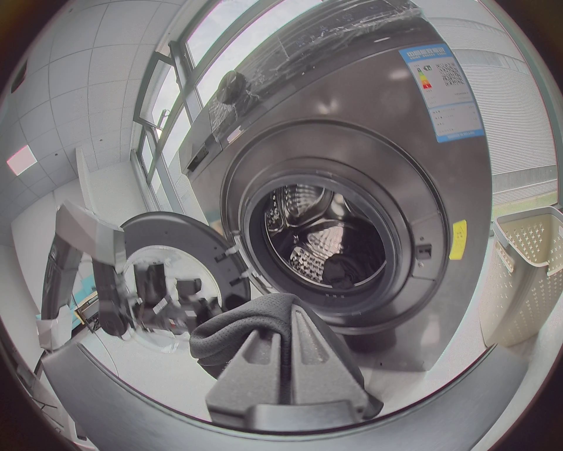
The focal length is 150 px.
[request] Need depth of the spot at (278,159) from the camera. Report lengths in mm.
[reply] 228 mm
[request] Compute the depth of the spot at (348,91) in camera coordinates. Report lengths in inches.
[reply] 5.0 in
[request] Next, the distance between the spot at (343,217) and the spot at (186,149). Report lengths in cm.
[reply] 52.0 cm
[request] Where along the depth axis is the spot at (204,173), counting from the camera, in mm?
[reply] 336 mm
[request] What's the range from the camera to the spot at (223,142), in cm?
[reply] 25.9 cm
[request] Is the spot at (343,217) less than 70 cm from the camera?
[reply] yep
